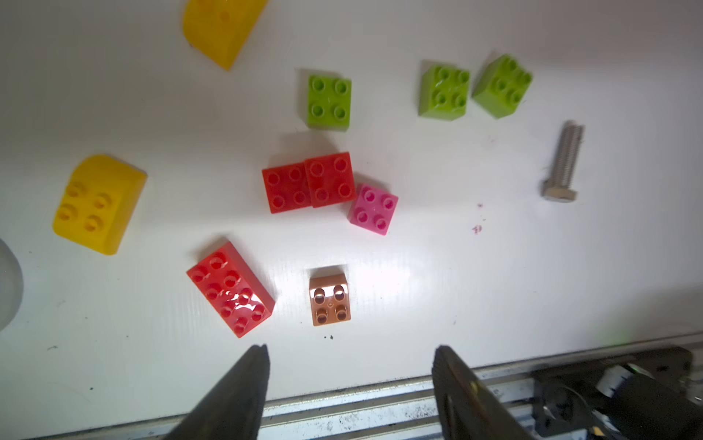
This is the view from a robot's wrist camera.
[request] For the log: distance between the spot at pixel (179, 282) and the pink square near (372, 208) in inches?
[reply] 6.4
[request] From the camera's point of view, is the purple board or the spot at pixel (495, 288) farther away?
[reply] No purple board in this image
[request] Please tell me the depth of the brown square as seen from the camera. Measure in inches.
[reply] 7.8
[request] The long red brick is how far from the camera in inches?
[reply] 7.2
